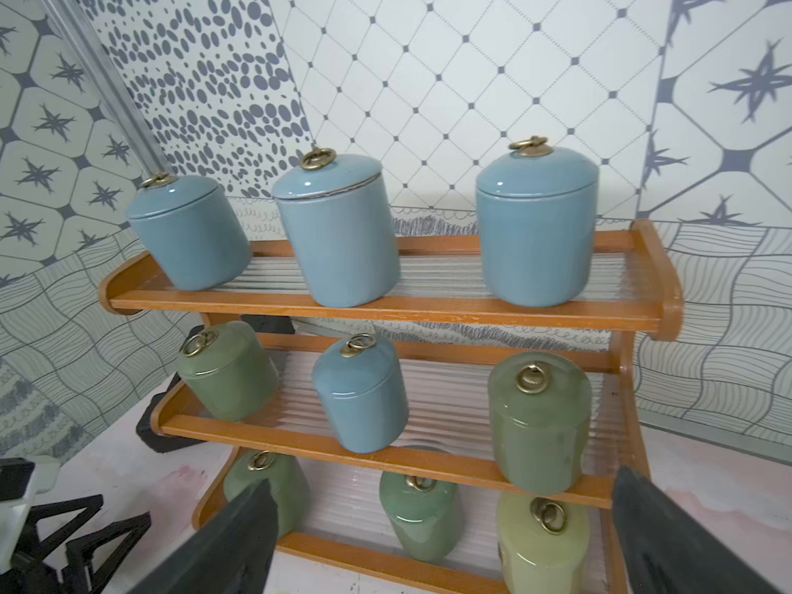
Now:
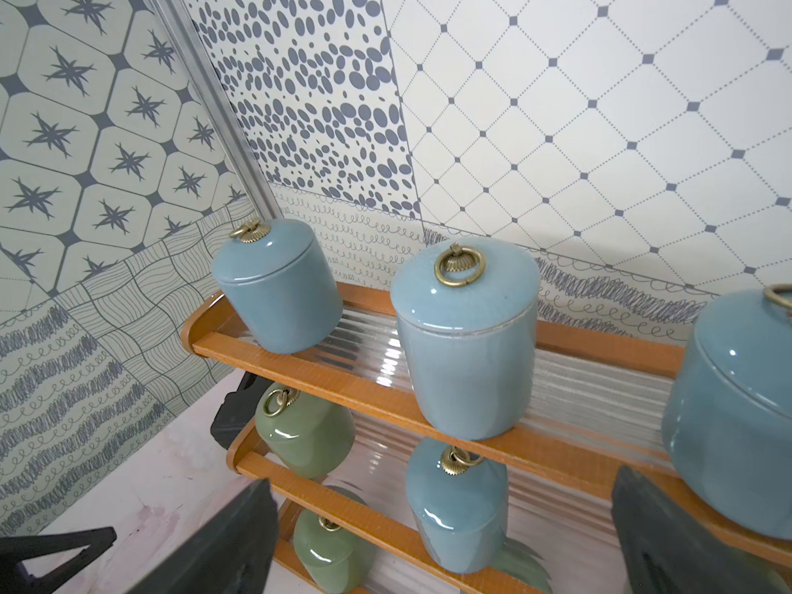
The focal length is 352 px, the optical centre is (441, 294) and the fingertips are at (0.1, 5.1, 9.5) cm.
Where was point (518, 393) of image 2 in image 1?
[381, 262]
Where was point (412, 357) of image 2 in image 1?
[295, 239]
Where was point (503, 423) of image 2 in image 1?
[375, 291]
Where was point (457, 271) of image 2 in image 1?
[316, 162]
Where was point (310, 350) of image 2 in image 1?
[223, 287]
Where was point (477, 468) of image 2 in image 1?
[371, 350]
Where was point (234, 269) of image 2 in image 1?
[144, 207]
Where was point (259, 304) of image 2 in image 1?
[170, 240]
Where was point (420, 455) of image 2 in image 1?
[327, 357]
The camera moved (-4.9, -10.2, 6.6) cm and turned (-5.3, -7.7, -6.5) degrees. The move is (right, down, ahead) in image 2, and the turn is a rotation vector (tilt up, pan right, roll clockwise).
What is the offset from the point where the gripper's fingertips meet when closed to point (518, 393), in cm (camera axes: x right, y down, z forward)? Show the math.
In image 1: (381, 262)
Lens distortion: small
Without the rotation = (381, 262) rotated by (5.3, 7.7, 6.5) degrees = (434, 226)
Disparity in y = 226 - 393 = -167 px
Pixels from centre = 226 - 294 = -68 px
Depth = (focal length × move down - pixels from centre × move ahead) / disparity = (352 × (-10.2) - (-68) × 6.6) / (-167) = (-3590.4 - (-448.8)) / (-167) = -3141.6 / (-167) = 18.8 cm
Right of the camera ≈ 4.1 cm
Down from the camera ≈ 5.0 cm
Offset = (right, down, depth) - fingertips = (4.1, 5.0, 18.8) - (0.1, 5.1, 9.5) = (4.0, -0.1, 9.3) cm
Would the fingertips close on that exact spot? no
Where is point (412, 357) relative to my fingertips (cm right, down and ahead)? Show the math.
In image 1: (295, 239)
Lens distortion: small
Without the rotation = (295, 239) rotated by (5.3, 7.7, 6.5) degrees = (354, 195)
Disparity in y = 195 - 357 = -162 px
Pixels from centre = 195 - 294 = -99 px
Depth = (focal length × move down - pixels from centre × move ahead) / disparity = (352 × (-10.2) - (-99) × 6.6) / (-162) = (-3590.4 - (-653.4)) / (-162) = -2937 / (-162) = 18.1 cm
Right of the camera ≈ -1.5 cm
Down from the camera ≈ 3.0 cm
Offset = (right, down, depth) - fingertips = (-1.5, 3.0, 18.1) - (0.1, 5.1, 9.5) = (-1.6, -2.1, 8.6) cm
Would the fingertips close on that exact spot? no
